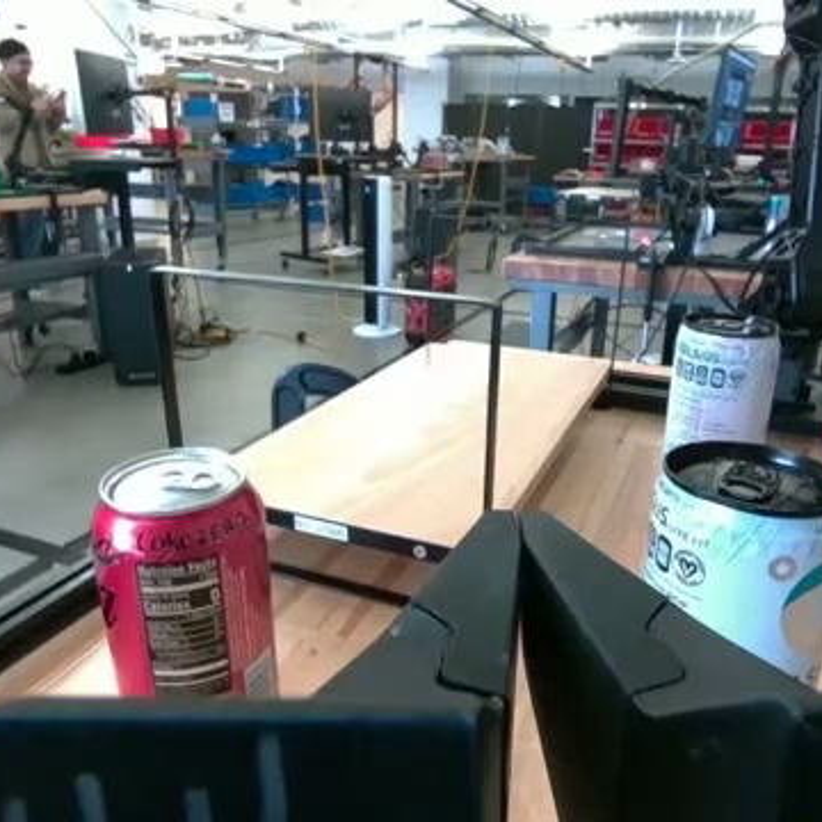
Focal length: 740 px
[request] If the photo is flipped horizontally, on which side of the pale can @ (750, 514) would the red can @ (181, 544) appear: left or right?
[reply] Right
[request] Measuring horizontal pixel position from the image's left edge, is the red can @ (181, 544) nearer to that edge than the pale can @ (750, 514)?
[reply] Yes
